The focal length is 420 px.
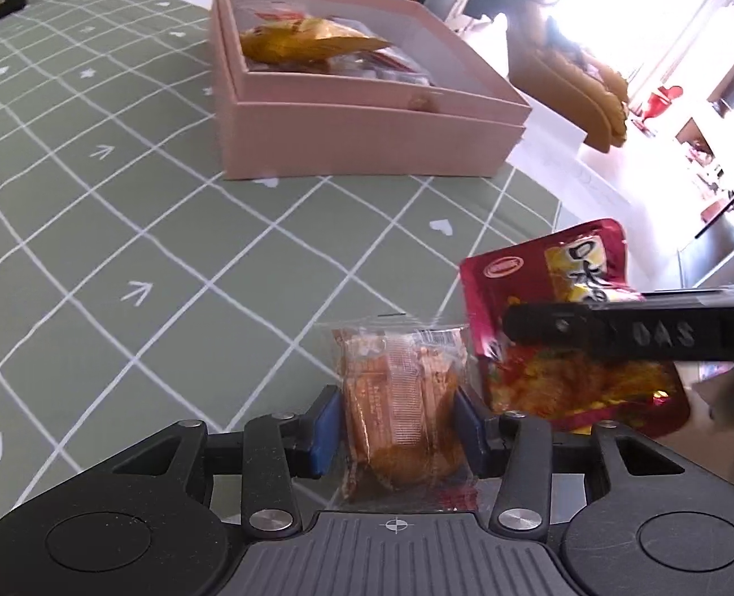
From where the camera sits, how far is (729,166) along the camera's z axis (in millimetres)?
1907

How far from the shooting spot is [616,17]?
2961 millimetres

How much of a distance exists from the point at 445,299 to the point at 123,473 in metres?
0.183

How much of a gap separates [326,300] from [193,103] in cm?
18.0

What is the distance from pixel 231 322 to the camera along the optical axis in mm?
178

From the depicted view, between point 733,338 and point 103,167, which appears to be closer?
point 733,338

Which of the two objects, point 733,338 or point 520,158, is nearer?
point 733,338

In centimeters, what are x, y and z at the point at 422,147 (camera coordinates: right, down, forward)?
(3.4, -9.5, 25.4)

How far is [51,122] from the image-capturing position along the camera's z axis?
0.207m

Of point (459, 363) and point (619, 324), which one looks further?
point (459, 363)

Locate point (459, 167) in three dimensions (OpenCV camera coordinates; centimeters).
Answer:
(6.4, -9.2, 28.3)

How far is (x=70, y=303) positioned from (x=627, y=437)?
0.685 feet

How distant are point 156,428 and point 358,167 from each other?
18.5 cm

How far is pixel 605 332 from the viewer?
0.120 meters

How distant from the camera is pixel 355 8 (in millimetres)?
327

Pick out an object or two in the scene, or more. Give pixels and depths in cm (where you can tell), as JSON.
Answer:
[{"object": "open pink box", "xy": [370, 143], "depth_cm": 23.6}, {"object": "green checked tablecloth", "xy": [110, 217], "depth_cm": 18.6}, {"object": "clear-wrapped orange pastry", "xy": [402, 403]}]

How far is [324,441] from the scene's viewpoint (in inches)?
4.15

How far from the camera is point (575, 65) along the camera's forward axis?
157.2 cm
